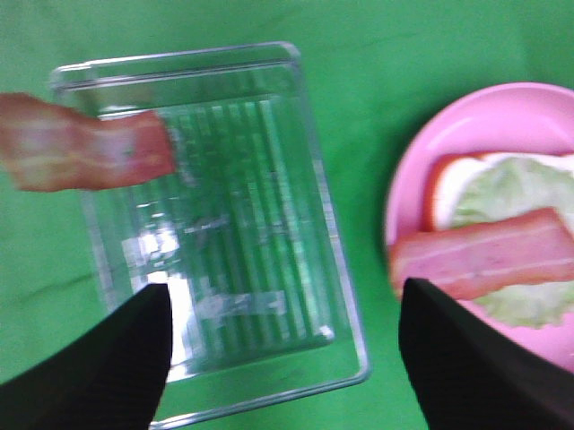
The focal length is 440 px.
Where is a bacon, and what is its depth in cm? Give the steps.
Pixel: (473, 260)
Edge pixels: (475, 224), (488, 292)
Span in pixels = √((488 − 475)² + (292 − 224)²) = 69 px
True span ≈ 4.4 cm
Distance from the camera = focal length × true span ÷ span in pixels = 440 × 4.4 ÷ 69 = 28.1 cm
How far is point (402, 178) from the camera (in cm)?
28.1
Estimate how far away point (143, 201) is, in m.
0.28
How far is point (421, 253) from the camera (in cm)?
27.8
